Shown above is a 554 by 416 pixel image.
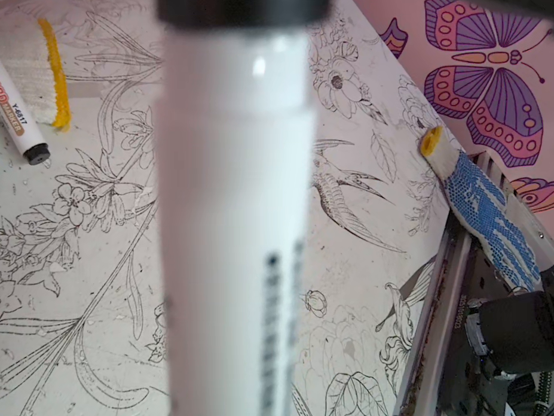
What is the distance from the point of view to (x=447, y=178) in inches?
20.50

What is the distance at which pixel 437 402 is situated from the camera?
363 mm

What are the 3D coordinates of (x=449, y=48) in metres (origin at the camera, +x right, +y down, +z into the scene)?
(0.236, -0.209, 0.591)

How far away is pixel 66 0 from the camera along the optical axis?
26.0 cm

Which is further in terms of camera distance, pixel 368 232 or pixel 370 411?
pixel 368 232

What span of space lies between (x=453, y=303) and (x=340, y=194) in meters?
0.159

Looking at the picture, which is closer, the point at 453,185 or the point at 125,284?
the point at 125,284

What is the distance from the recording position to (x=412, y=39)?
0.602 m

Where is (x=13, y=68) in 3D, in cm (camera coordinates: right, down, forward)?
(-15.2, -7.5, 21.2)

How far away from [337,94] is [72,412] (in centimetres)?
37.0

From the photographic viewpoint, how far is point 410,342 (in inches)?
14.65

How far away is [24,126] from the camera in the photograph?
193 millimetres

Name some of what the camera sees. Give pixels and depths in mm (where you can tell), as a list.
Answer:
- yellow cuff [57, 69]: 227 mm
- white pen [233, 227]

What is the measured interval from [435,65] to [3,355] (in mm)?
615

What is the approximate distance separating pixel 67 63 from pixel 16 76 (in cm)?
3.9

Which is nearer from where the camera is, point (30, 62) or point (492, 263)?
point (30, 62)

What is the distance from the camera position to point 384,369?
1.114 feet

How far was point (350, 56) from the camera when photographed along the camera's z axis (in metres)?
0.497
